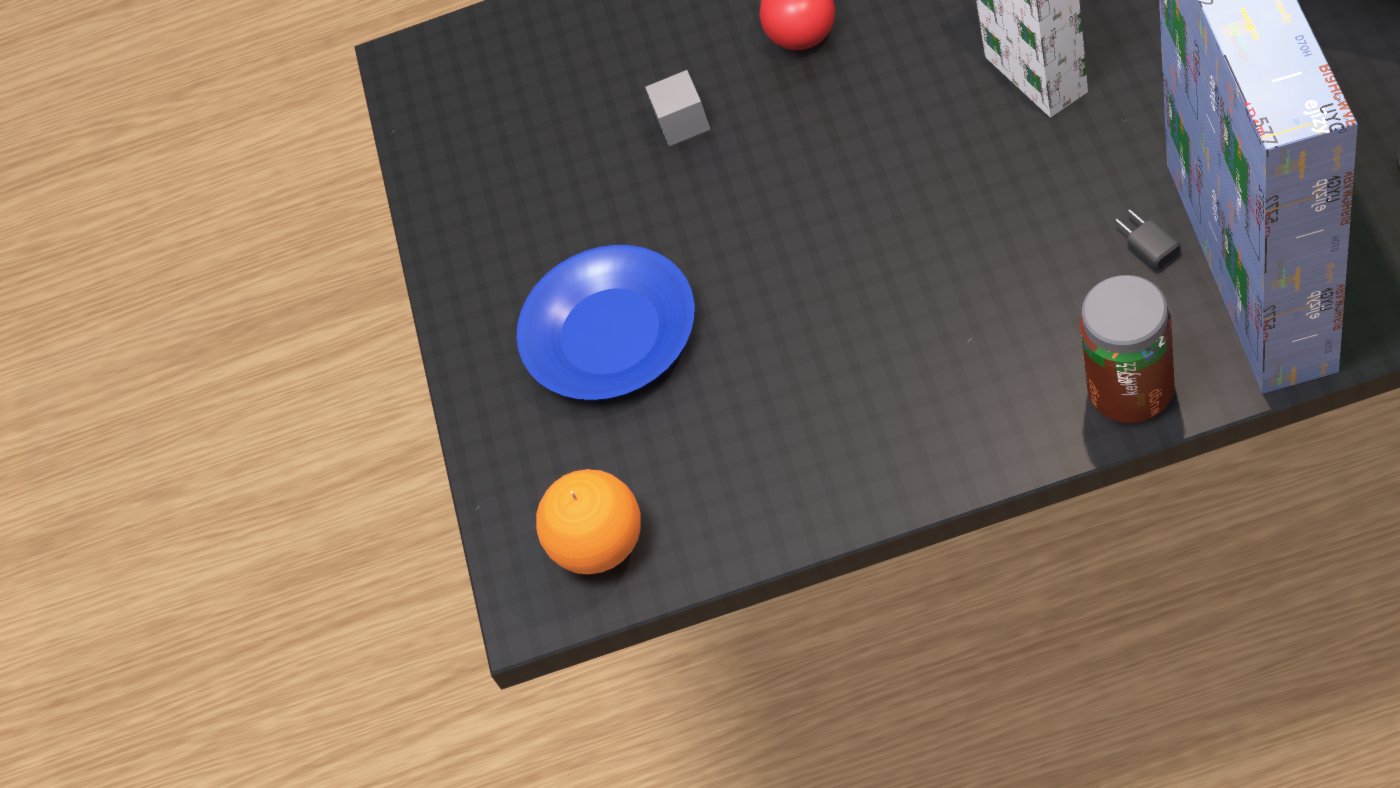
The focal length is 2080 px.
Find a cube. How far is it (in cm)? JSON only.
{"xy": [678, 108], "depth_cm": 171.4}
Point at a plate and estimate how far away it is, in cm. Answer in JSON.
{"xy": [605, 322], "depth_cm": 166.0}
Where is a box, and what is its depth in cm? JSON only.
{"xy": [1263, 174], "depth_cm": 129.1}
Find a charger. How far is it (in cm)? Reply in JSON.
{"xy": [1151, 241], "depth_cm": 157.4}
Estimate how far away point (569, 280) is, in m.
1.679
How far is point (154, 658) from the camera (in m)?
2.590
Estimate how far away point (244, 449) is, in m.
2.726
